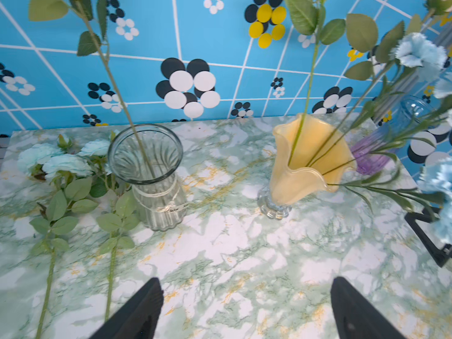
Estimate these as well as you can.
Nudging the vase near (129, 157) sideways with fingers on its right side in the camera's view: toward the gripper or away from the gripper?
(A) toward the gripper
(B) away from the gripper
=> B
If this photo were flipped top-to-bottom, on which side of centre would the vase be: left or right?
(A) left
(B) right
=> A
